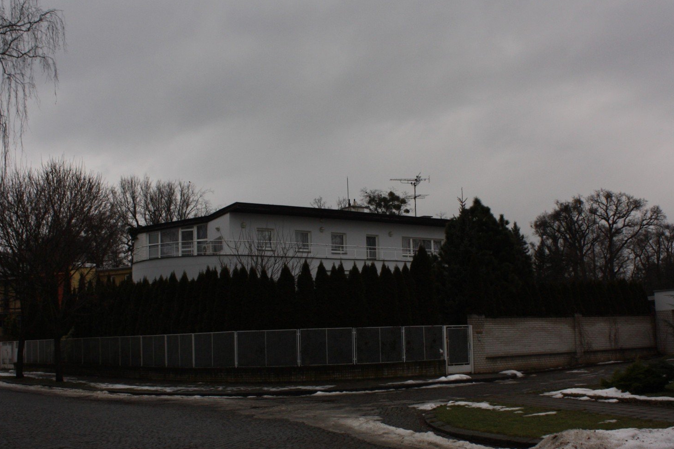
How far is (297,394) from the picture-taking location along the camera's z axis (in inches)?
828

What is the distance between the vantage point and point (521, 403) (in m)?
14.4

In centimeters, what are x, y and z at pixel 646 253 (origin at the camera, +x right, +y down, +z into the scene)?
(2875, 267, 5935)

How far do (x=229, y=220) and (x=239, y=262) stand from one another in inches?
187

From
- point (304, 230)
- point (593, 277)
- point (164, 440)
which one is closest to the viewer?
point (164, 440)

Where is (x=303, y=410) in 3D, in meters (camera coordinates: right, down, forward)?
(-0.82, 4.63, 15.97)

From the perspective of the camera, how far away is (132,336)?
1221 inches

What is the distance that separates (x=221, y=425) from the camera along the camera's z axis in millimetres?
13339

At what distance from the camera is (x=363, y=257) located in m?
43.5

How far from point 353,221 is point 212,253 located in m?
10.2

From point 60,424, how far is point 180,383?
1241 centimetres

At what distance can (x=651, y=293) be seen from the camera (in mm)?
54788

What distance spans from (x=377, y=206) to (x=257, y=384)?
4050 centimetres

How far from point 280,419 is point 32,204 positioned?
20.1 m

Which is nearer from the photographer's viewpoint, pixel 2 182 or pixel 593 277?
pixel 2 182

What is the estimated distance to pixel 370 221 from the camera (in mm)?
44246

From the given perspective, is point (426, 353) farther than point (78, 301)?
No

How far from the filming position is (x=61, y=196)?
2983 cm

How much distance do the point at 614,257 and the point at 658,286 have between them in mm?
5140

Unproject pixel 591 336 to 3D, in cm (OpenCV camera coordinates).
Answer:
(1266, 558, 3161)

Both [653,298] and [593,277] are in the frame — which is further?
[593,277]

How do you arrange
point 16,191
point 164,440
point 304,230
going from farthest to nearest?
point 304,230, point 16,191, point 164,440

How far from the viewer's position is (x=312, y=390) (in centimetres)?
2140
